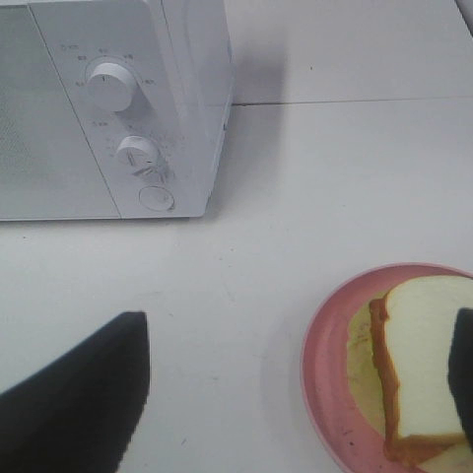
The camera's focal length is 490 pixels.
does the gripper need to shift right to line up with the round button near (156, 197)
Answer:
no
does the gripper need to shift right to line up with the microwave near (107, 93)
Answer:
no
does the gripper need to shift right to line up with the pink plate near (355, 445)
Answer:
yes
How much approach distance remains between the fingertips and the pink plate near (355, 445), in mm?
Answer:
Approximately 187 mm.
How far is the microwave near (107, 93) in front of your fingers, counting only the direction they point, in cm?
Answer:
Something like 32.1 cm.
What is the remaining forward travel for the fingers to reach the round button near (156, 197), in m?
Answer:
Still 0.390 m.
